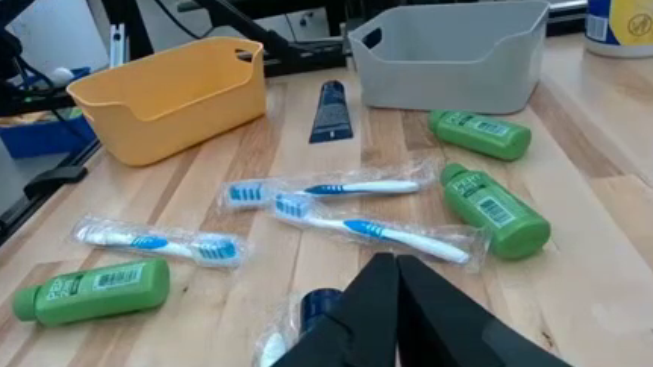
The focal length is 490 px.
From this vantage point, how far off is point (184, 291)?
around 0.339 metres

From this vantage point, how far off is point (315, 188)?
around 0.411 metres

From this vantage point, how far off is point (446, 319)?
around 0.072 metres

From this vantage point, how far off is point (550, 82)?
around 0.537 metres

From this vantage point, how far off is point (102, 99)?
around 0.575 metres

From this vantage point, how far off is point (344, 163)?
around 0.460 metres

